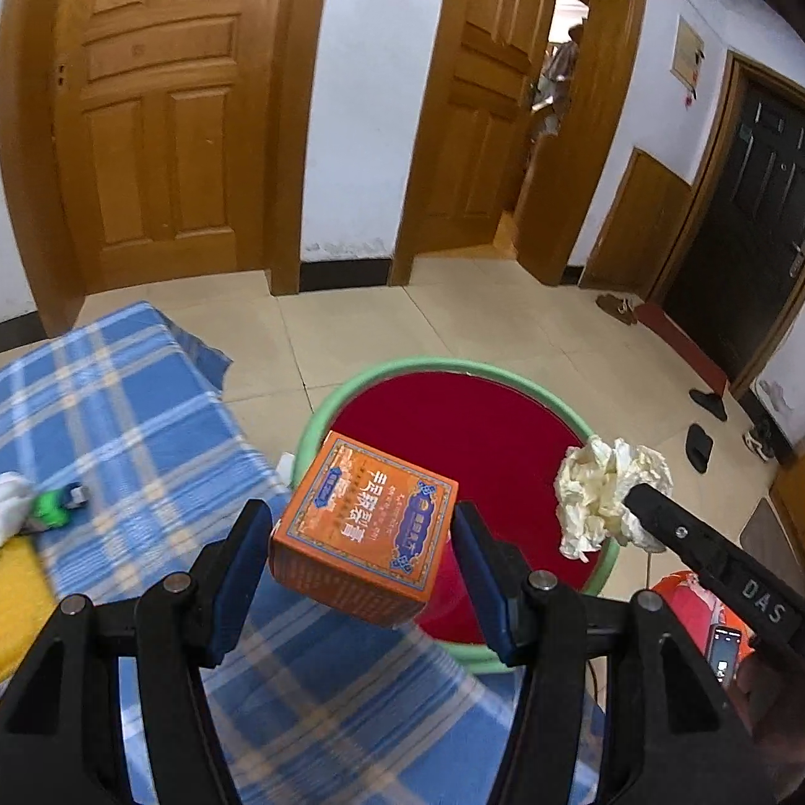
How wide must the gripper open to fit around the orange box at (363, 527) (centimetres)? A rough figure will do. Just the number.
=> 5
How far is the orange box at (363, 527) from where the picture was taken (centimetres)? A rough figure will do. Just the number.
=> 10
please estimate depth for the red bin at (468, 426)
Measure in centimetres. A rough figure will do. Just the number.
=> 36
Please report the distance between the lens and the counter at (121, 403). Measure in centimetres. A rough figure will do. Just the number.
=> 23
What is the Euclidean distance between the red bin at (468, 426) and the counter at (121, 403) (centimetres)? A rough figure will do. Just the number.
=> 30
